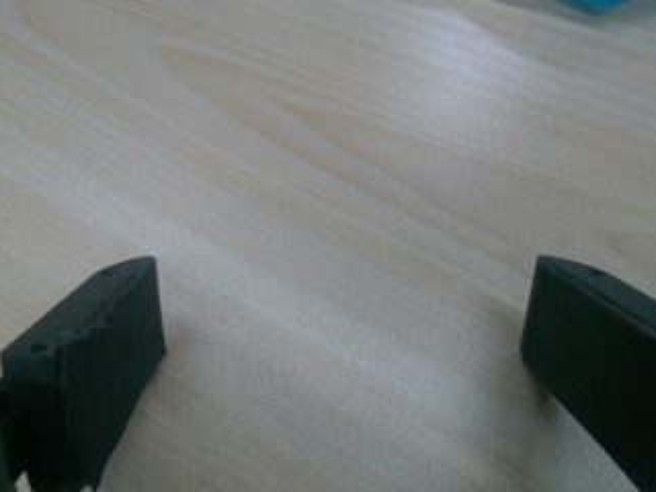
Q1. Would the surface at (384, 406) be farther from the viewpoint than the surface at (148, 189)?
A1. No

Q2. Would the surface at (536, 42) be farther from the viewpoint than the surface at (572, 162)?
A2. Yes

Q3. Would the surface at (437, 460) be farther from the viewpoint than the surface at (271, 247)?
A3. No

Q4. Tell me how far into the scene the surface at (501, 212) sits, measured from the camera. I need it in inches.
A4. 4.8 inches

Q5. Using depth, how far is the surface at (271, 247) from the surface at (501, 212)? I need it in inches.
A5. 2.5 inches

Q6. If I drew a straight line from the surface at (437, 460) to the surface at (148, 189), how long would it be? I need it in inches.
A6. 3.9 inches

